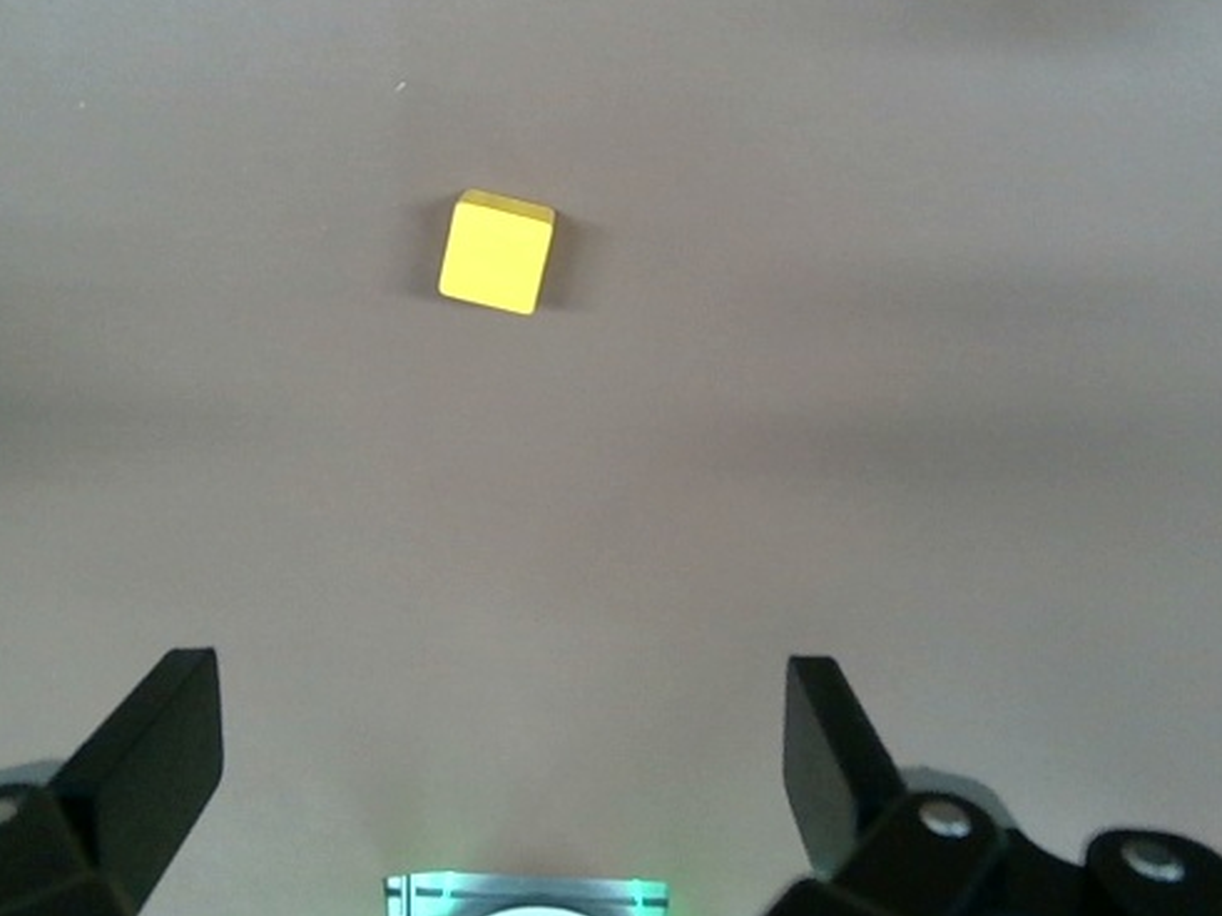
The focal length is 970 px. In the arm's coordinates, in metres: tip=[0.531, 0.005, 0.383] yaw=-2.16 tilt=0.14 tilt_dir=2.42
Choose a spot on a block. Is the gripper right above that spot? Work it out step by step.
Block: pixel (501, 237)
Spot straight below the gripper: (561, 261)
Error right in the picture ≈ -0.029 m
Error up in the picture ≈ 0.022 m
Picture right, in the arm's axes = (cos(yaw), sin(yaw)) = (cos(-2.16), sin(-2.16)) = (-0.556, -0.831)
Picture up, in the arm's axes = (-sin(yaw), cos(yaw)) = (0.831, -0.556)
Move = error right × picture right + error up × picture up = -0.029 × (-0.556, -0.831) + 0.022 × (0.831, -0.556) = (0.034, 0.012) m
Target = tip + move = (0.531, 0.005) + (0.034, 0.012) = (0.565, 0.017) m
Length of the move = √(0.034² + 0.012²) = 0.036 m
Lined up (within 0.02 m)? 0.036 ≥ 0.02, so no
